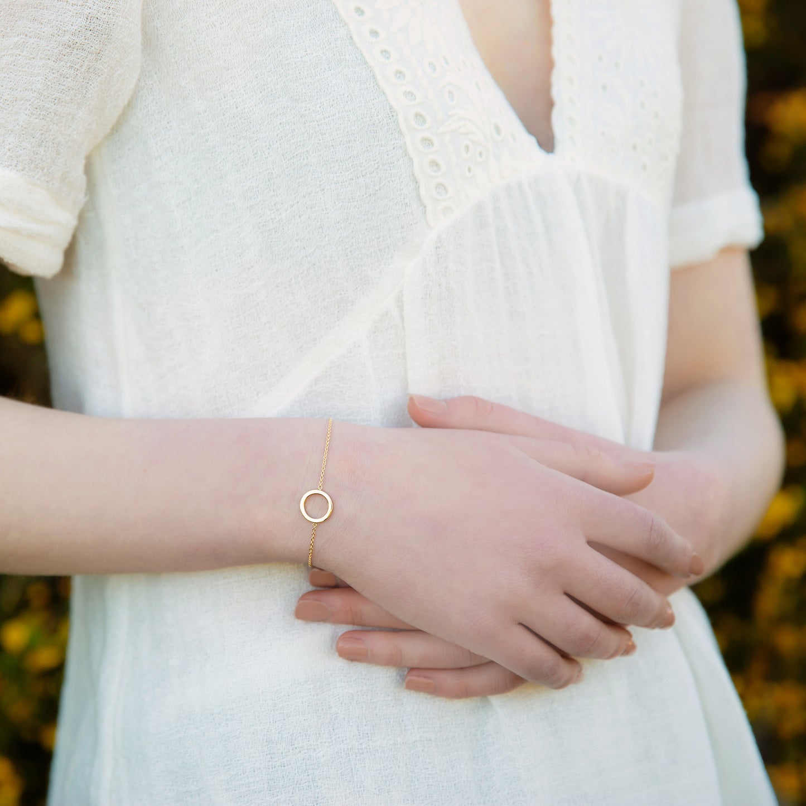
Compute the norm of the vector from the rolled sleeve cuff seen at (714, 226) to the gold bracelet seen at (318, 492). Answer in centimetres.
28.1 cm
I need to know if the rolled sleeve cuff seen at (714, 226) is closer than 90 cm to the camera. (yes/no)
yes
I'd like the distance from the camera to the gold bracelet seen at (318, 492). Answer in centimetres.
43.4 cm
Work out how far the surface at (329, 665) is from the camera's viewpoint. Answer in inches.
17.7 in
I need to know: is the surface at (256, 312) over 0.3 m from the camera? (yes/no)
yes
